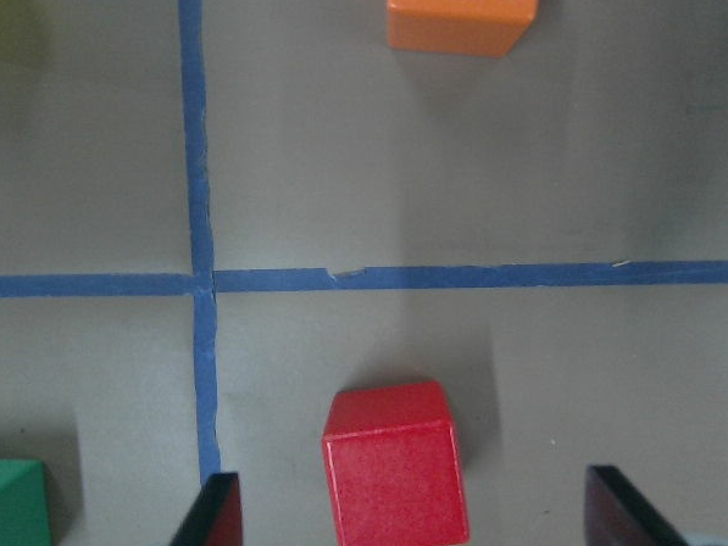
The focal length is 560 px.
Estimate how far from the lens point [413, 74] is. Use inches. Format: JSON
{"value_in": 9}
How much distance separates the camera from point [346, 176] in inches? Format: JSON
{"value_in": 10}
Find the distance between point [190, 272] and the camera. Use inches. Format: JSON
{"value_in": 10}
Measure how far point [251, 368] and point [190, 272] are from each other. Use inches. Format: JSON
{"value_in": 2}
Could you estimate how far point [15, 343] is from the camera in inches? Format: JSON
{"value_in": 10}
